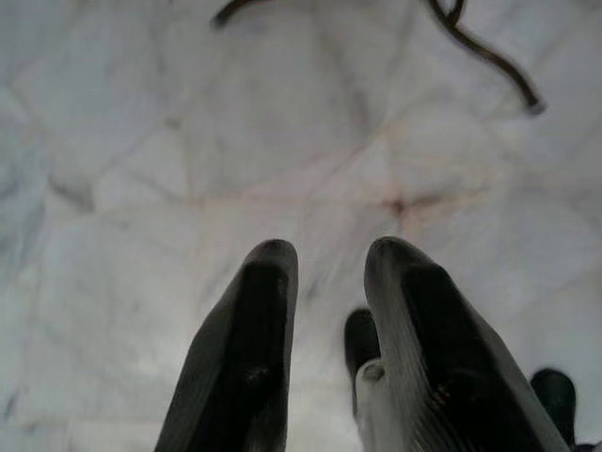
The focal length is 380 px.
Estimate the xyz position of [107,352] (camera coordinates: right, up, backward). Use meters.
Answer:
(-0.379, -0.243, -0.741)

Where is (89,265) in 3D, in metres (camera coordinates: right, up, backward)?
(-0.442, -0.079, -0.792)

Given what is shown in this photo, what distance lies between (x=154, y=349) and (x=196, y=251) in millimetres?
199

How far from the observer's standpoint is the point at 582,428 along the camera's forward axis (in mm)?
626

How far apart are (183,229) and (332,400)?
0.427 m

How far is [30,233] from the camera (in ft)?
2.730

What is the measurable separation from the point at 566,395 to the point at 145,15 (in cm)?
111.1

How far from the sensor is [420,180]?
0.714m

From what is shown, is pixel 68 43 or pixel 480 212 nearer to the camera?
pixel 480 212

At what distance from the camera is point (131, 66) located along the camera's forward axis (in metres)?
0.853

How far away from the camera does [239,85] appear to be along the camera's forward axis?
2.737 feet

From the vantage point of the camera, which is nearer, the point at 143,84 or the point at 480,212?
the point at 480,212

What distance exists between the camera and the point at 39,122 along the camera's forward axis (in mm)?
857

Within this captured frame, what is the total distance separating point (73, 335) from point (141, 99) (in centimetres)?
51.1

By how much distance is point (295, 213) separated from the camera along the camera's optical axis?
0.736 meters

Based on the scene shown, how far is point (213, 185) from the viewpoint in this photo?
2.581ft

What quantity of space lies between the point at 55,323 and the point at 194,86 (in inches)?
22.36

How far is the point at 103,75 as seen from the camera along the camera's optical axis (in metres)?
0.855

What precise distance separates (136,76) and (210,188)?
0.318 metres

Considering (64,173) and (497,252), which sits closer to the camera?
(497,252)

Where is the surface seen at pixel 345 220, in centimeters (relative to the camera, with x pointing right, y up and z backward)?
(7.7, 1.1, -71.7)
